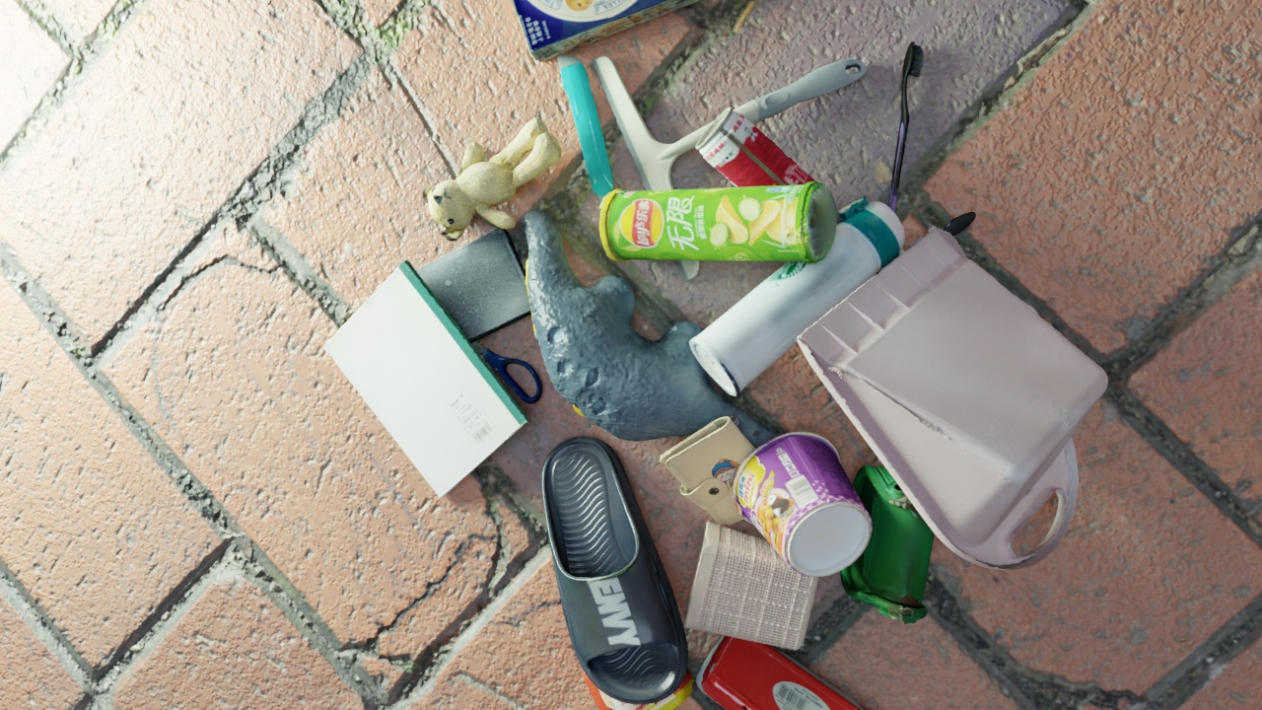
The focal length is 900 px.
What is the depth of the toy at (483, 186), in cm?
91.7
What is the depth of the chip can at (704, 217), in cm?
84.1
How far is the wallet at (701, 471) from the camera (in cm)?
87.5
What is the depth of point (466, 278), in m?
0.932
